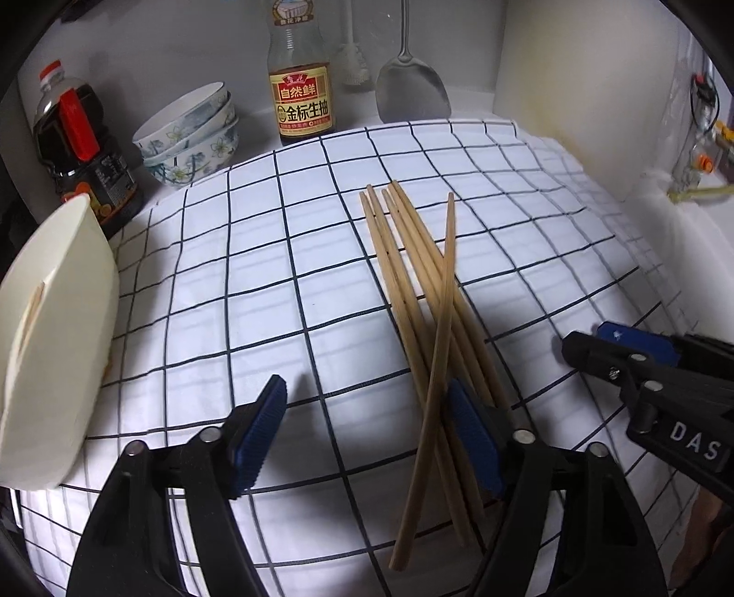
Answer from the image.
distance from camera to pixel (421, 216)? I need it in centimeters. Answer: 20.1 centimeters
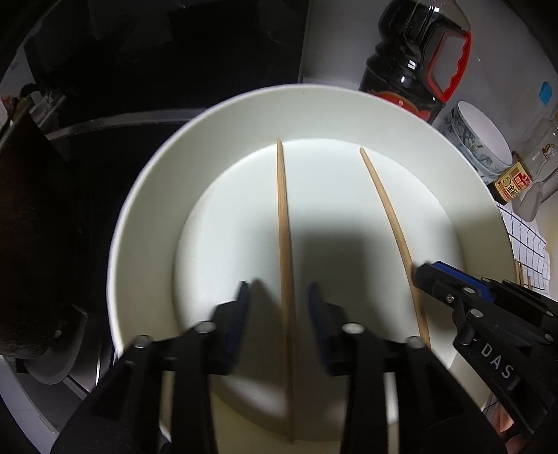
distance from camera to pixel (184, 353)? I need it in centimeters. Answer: 6.1 centimeters
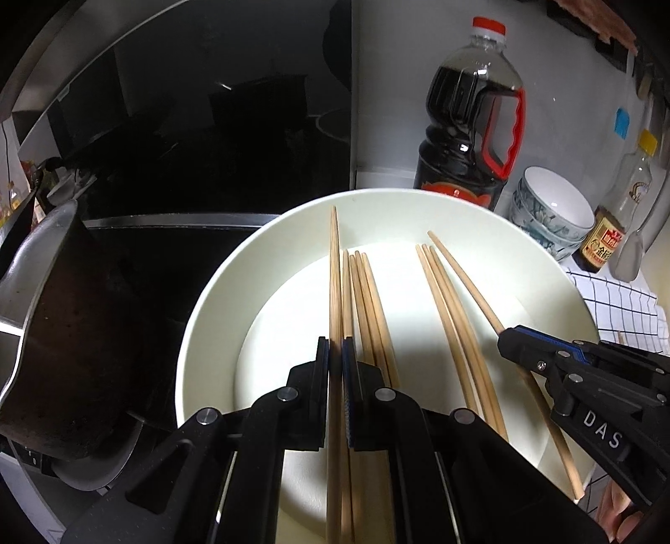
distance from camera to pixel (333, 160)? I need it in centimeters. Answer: 24.2 centimeters
